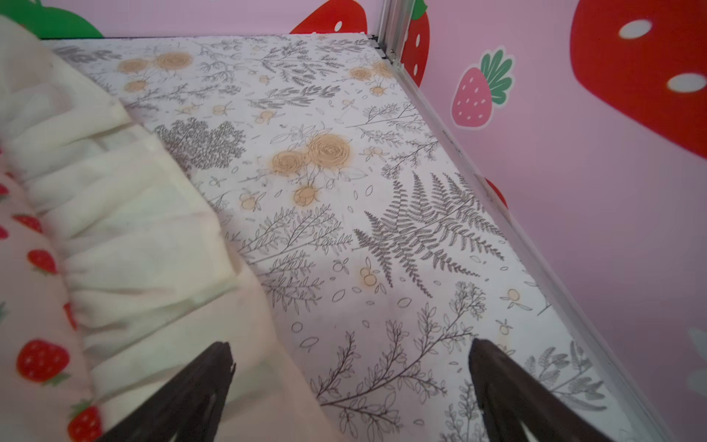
3D distance between the spot at (120, 217) and the spot at (530, 169)	34.5 centimetres
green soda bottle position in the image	not in this picture
metal rail position in the image	(497, 222)
grey fern-and-flower sheet (x, y)	(382, 192)
measured depth of the spot at (623, 94)	17.4 centimetres
